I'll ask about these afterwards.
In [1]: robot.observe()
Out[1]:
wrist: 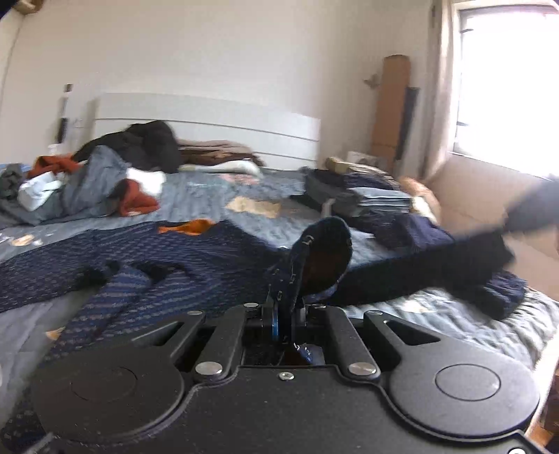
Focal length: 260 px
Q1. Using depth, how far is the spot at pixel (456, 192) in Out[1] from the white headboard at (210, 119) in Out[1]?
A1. ~1.73 m

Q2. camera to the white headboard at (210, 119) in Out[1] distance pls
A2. Maybe 1.63 m.

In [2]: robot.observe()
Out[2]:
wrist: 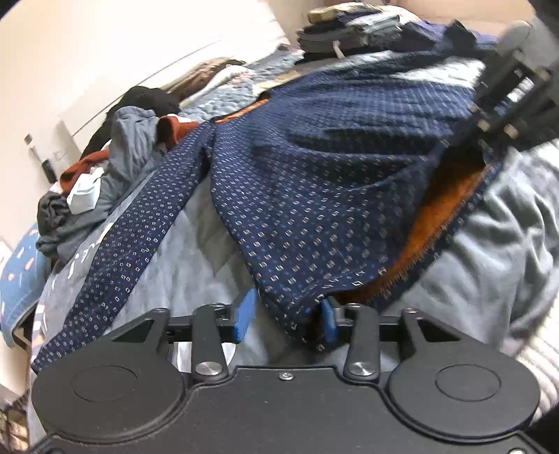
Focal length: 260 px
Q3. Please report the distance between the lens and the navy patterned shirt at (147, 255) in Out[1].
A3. 0.42 m from the camera.

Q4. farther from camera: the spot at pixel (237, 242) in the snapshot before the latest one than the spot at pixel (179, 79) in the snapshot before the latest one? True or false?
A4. false

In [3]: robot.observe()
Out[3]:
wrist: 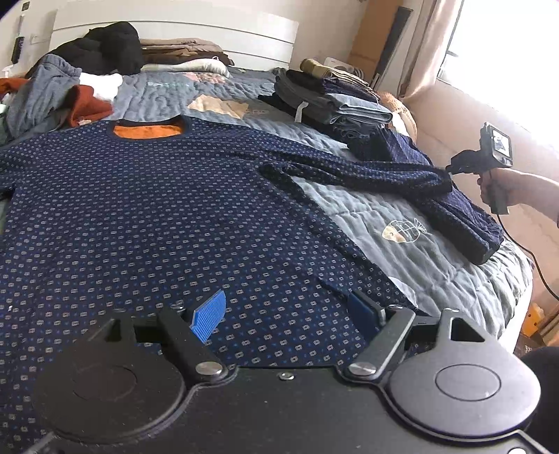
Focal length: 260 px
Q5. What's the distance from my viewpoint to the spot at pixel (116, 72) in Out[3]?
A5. Approximately 0.87 m.

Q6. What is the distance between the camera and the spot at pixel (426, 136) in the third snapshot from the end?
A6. About 1.54 m from the camera.

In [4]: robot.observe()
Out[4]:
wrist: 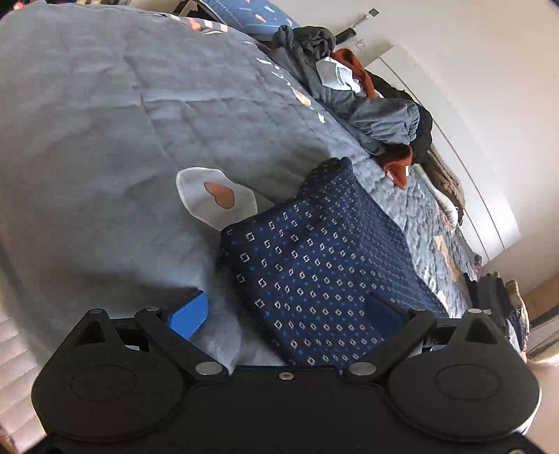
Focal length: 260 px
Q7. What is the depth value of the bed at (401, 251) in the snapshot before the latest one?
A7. Its depth is about 0.39 m.

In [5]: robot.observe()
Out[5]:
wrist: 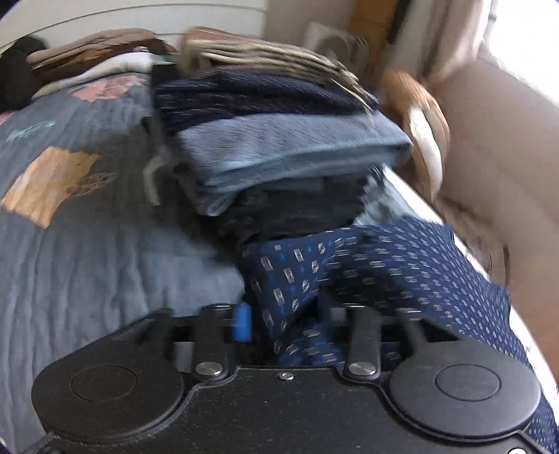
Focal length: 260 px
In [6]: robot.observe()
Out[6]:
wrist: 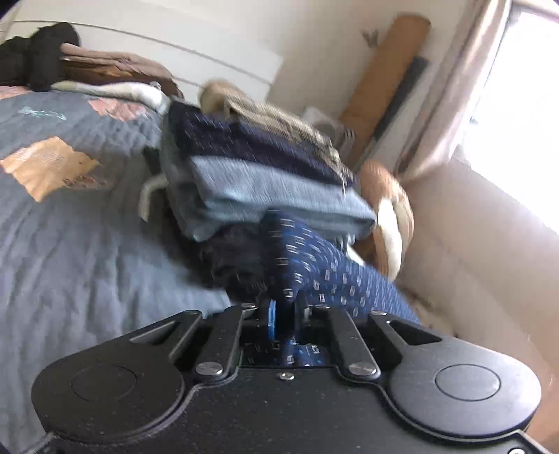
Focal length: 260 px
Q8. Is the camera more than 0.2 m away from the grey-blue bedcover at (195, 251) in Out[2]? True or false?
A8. true

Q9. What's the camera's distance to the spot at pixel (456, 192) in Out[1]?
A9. About 1.43 m.

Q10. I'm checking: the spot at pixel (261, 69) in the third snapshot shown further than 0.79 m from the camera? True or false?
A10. true

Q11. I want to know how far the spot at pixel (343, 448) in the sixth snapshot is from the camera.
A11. Approximately 0.04 m.

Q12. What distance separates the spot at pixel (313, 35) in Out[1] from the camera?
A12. The depth is 1.72 m.

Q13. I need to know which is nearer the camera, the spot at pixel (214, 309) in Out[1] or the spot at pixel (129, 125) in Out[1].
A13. The spot at pixel (214, 309) in Out[1], by the look of it.

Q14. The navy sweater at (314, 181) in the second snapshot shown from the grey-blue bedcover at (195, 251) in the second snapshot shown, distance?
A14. My estimate is 0.14 m.

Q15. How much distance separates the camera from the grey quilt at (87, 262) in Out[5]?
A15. Approximately 0.19 m.

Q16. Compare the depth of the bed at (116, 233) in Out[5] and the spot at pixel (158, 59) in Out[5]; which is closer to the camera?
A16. Going with the bed at (116, 233) in Out[5].

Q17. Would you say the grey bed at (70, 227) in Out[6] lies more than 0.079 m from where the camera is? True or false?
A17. true

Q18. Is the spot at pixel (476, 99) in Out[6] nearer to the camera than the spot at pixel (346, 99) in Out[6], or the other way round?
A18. The spot at pixel (476, 99) in Out[6] is in front.

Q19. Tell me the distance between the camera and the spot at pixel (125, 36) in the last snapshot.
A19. Roughly 0.82 m from the viewpoint.

